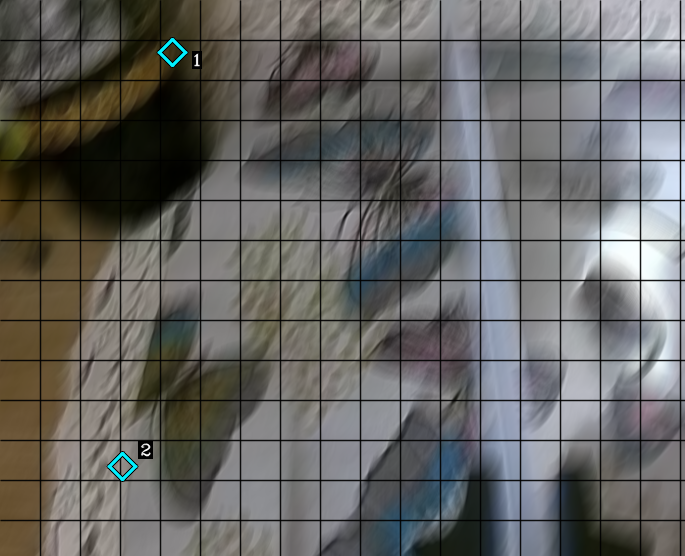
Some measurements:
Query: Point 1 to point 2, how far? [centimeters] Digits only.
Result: 14.0
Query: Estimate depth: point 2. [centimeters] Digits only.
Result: 17.6
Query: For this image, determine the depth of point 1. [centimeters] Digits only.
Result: 21.5
